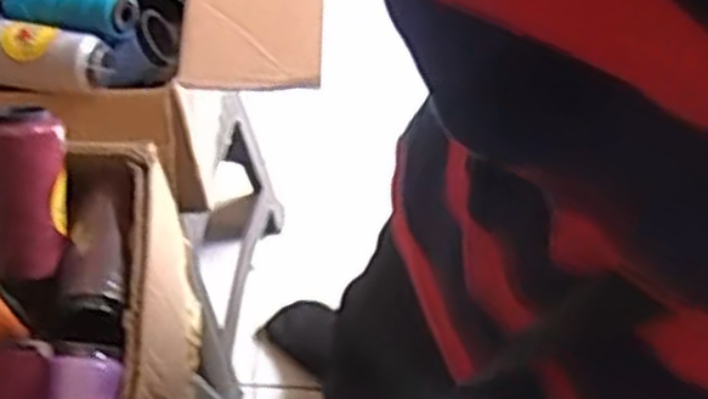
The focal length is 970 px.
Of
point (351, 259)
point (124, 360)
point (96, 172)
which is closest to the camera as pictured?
point (124, 360)

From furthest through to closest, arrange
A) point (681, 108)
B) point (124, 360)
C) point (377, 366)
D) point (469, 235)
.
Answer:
point (377, 366) → point (124, 360) → point (469, 235) → point (681, 108)

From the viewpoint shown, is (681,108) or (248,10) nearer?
(681,108)

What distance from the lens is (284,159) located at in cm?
141.7

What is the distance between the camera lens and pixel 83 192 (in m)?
0.63

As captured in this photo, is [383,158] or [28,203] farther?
[383,158]

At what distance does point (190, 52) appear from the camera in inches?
28.76

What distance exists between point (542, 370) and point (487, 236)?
7.6cm

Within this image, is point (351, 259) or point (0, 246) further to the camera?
point (351, 259)

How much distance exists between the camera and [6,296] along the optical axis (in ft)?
1.89

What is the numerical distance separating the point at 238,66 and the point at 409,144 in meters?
0.18

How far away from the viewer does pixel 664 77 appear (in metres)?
0.30

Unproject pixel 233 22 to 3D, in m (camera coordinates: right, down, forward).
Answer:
(-0.093, -0.137, 0.745)

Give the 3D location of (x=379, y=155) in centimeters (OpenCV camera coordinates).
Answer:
(3.7, -6.6, 145.3)

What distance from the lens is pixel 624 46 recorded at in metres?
0.30

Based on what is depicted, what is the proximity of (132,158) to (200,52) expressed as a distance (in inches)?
5.22

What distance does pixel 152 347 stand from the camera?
0.59 m

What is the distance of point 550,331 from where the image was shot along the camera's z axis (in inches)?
17.39

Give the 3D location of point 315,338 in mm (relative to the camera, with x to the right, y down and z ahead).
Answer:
(-55, 196, 1372)

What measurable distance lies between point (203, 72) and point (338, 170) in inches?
28.30

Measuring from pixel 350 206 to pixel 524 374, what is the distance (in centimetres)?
97.7

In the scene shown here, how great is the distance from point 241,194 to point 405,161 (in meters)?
0.82

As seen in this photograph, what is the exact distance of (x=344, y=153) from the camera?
1.44m
